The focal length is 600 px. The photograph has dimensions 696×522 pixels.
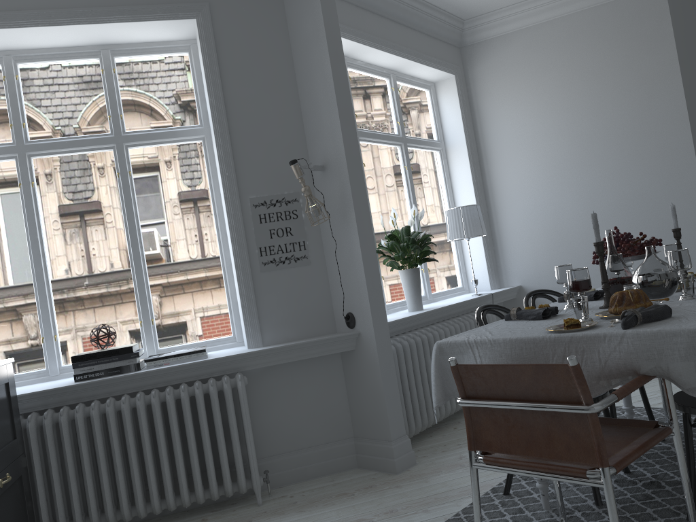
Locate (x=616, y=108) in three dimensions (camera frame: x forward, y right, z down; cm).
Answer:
(523, 233, -132)

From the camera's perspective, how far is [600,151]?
17.4ft

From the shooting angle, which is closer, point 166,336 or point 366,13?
point 166,336

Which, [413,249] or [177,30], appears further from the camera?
[413,249]

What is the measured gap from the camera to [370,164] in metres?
4.83

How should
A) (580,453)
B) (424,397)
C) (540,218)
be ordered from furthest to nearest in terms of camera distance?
1. (540,218)
2. (424,397)
3. (580,453)

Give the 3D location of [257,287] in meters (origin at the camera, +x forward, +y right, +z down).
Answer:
(3.65, -0.54, 0.16)

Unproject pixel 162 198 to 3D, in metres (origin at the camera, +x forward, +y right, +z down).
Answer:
(3.89, -1.20, -0.41)

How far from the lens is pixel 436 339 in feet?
14.0

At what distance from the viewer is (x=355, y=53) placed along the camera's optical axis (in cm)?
467

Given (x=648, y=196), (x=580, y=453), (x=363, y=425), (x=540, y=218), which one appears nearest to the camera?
(x=580, y=453)

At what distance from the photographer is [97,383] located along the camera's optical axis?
10.7 feet

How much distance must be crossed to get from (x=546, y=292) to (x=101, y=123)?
2.97 metres

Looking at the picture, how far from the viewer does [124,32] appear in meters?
3.71

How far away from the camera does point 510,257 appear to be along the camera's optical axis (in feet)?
18.5

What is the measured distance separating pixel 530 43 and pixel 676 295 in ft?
11.4

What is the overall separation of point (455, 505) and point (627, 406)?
131 cm

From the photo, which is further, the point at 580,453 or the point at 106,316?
the point at 106,316

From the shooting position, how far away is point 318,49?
142 inches

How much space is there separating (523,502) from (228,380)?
1.65 m

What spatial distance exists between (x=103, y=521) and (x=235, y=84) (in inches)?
102

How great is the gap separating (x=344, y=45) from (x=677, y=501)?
355 centimetres

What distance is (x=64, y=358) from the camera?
3.69 meters
